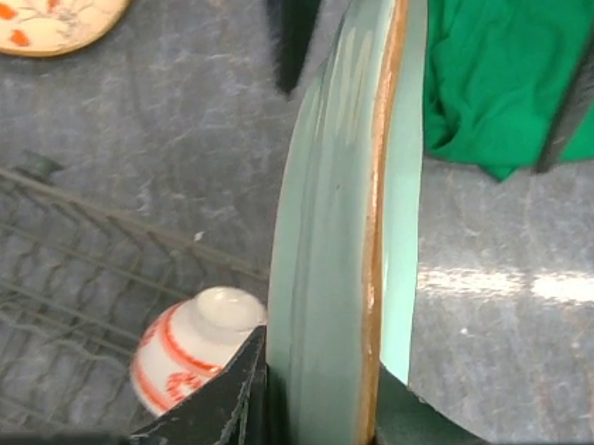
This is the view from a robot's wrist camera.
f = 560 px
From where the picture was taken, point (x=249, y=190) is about four hundred eighty-two millimetres away.
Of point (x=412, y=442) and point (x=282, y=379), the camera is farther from point (x=282, y=379).
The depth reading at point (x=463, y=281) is four hundred fifty-eight millimetres.
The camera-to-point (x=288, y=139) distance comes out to four hundred ninety-seven millimetres.
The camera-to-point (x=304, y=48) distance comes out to one hundred ninety-six millimetres.
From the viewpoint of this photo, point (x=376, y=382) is ninety-seven millimetres away.
